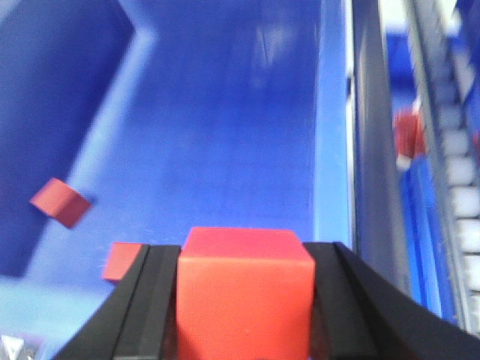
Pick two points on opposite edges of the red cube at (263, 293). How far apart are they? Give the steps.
Real size: about 3.4 cm
Opposite edges: (177, 293), (313, 293)
Size in the image = 313 - 177 = 136 px
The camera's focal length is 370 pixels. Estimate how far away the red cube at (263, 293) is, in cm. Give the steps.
Distance from the camera = focal length * real size / size in the image = 370 * 3.4 / 136 = 9.2 cm
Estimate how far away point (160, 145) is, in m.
0.442
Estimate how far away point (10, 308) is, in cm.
19.3
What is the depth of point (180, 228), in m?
0.377
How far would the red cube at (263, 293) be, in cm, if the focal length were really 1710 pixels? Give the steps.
Distance from the camera = focal length * real size / size in the image = 1710 * 3.4 / 136 = 42.8 cm
